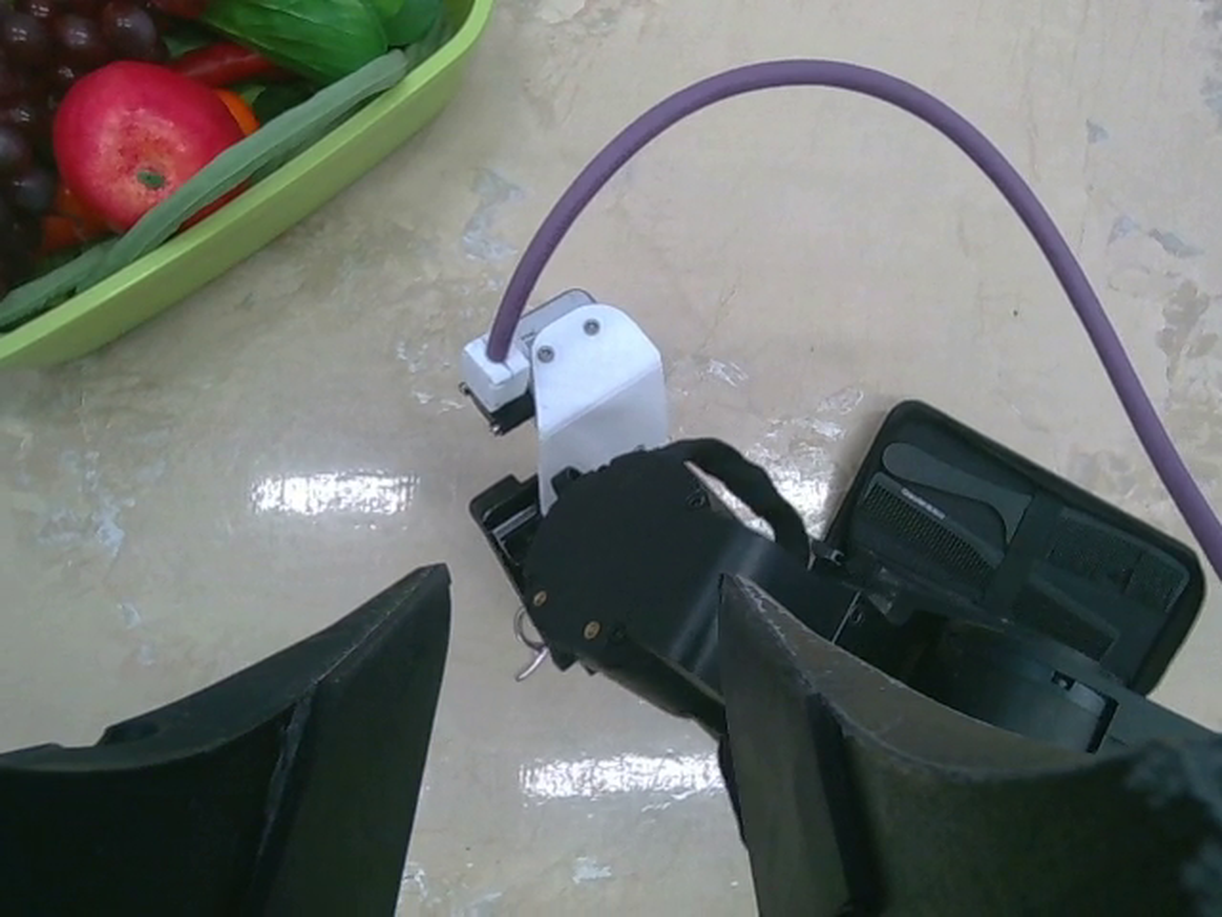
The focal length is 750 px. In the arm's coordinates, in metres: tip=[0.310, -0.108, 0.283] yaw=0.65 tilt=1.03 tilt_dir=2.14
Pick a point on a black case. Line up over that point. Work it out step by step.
Black case: at (948, 516)
Where the gripper would land: (568, 589)
Offset right in the picture ≈ 0.239 m
Offset up in the picture ≈ 0.045 m
Picture right, in the arm's axes = (cos(yaw), sin(yaw)) = (cos(0.65), sin(0.65)) = (0.796, 0.605)
Picture up, in the arm's axes = (-sin(yaw), cos(yaw)) = (-0.605, 0.796)
Move = offset right × picture right + offset up × picture up = 0.239 × (0.796, 0.605) + 0.045 × (-0.605, 0.796) = (0.163, 0.180) m
New position = tip + move = (0.310, -0.108) + (0.163, 0.180) = (0.473, 0.072) m
Distance to move = √(0.163² + 0.180²) = 0.243 m
Already lined up (within 0.02 m)? 0.243 ≥ 0.02, so no
